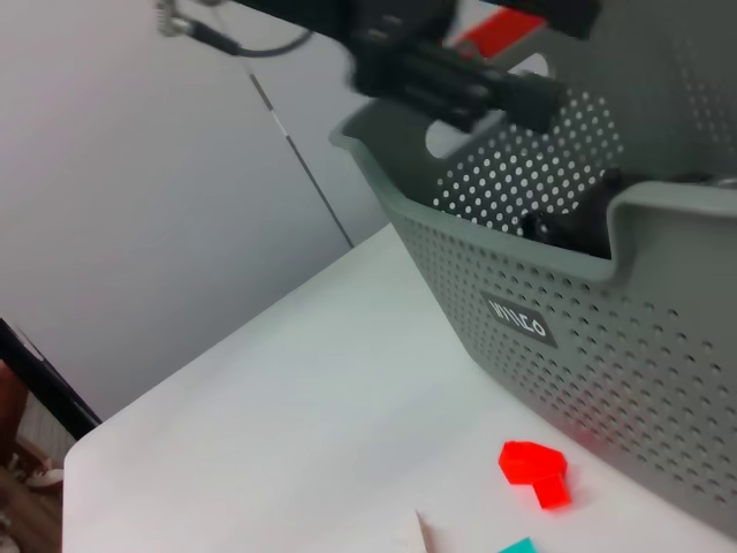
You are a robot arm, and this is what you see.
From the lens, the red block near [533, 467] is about 38.9 centimetres away.
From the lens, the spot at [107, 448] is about 68.5 centimetres away.
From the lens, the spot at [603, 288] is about 26.1 centimetres away.
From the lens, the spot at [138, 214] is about 82.0 centimetres away.
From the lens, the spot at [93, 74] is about 75.7 centimetres away.
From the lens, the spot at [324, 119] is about 84.1 centimetres away.
